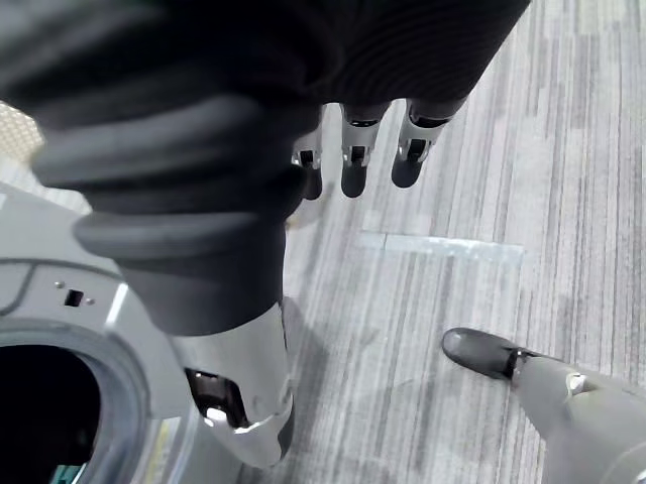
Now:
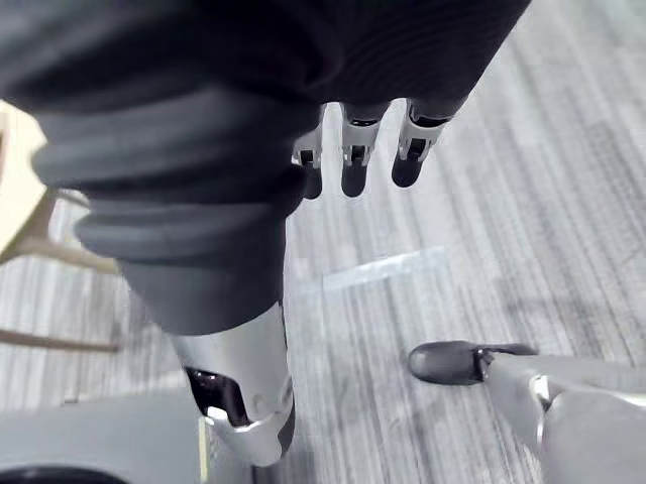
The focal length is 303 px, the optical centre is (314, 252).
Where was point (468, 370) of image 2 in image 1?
[499, 365]
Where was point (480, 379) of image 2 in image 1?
[509, 375]
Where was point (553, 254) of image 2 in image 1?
[631, 293]
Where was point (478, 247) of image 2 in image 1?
[559, 260]
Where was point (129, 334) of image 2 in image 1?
hidden
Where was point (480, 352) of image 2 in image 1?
[519, 353]
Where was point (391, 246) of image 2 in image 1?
[469, 229]
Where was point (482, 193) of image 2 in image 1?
[586, 210]
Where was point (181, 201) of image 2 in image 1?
on the gripper
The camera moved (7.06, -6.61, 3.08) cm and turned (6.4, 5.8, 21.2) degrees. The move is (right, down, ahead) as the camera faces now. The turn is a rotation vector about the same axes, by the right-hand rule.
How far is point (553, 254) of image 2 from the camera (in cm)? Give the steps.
Match in image 1: (631, 293)
Lens distortion: small
With the camera's turn undone = (631, 293) rotated by (-6.4, -5.8, -21.2) degrees = (573, 219)
Shift in y = 219 - 254 = -35 px
Pixels from centre = 219 - 252 = -33 px
Depth = (focal length × move down - pixels from centre × move ahead) / shift = (303 × (-6.61) - (-33) × 3.08) / (-35) = (-2002.83 - (-101.64)) / (-35) = -1901.19 / (-35) = 54.3 cm
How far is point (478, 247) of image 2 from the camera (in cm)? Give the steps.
Match in image 1: (559, 260)
Lens distortion: small
With the camera's turn undone = (559, 260) rotated by (-6.4, -5.8, -21.2) degrees = (505, 214)
Shift in y = 214 - 247 = -33 px
Pixels from centre = 214 - 252 = -38 px
Depth = (focal length × move down - pixels from centre × move ahead) / shift = (303 × (-6.61) - (-38) × 3.08) / (-33) = (-2002.83 - (-117.04)) / (-33) = -1885.79 / (-33) = 57.1 cm
